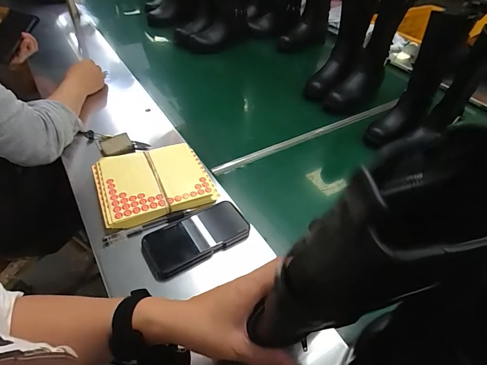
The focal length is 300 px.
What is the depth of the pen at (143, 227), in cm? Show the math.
Edges: (102, 242), (192, 210)
Physical span across the line of sight: about 16.0 cm
Apparent span = sqrt((192 - 102)^2 + (242 - 210)^2) = 96 px
Depth = focal length * physical span / apparent span = 300 * 16.0 / 96 = 50.0 cm
